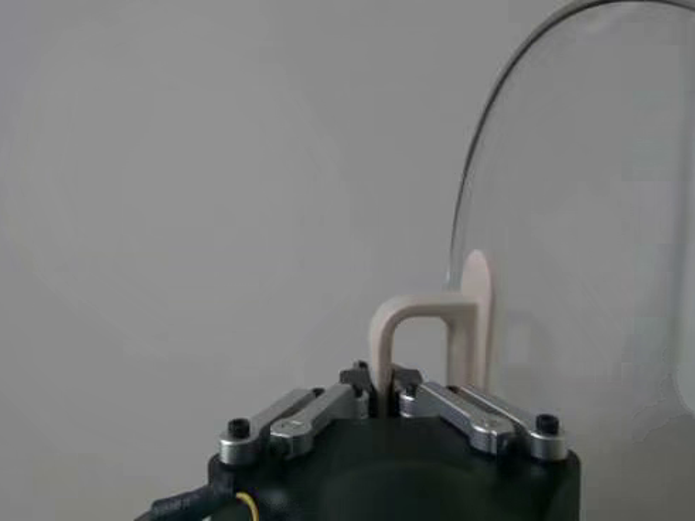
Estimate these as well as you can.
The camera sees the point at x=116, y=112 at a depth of 63.3cm.
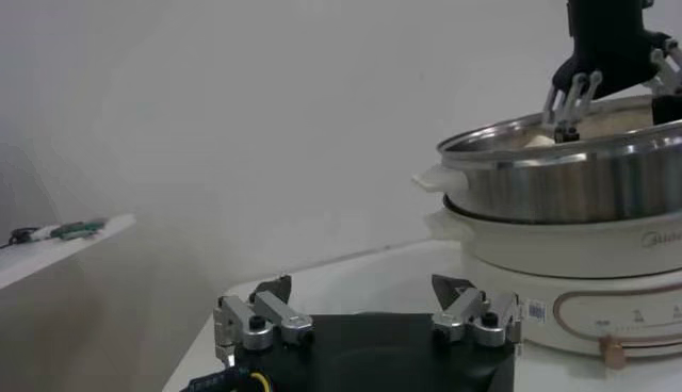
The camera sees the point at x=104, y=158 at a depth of 71.1cm.
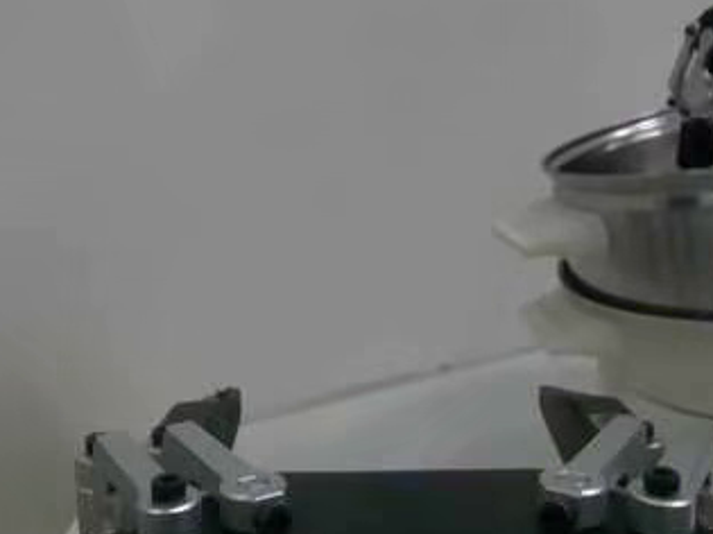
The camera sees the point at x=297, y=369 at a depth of 77.4cm.
